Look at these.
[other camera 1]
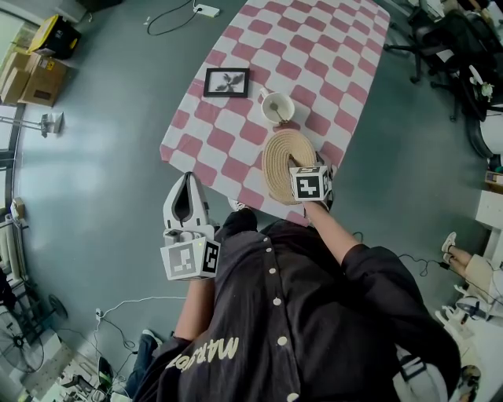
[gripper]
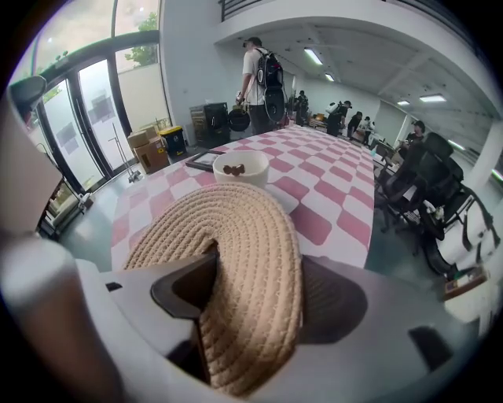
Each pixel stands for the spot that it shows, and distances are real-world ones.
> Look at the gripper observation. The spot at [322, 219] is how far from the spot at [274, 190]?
12.7 centimeters
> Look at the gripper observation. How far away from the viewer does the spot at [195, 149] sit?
232.8 centimeters
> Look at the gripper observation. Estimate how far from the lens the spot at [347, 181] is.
32.5 centimeters
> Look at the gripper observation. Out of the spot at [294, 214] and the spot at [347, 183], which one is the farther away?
the spot at [347, 183]
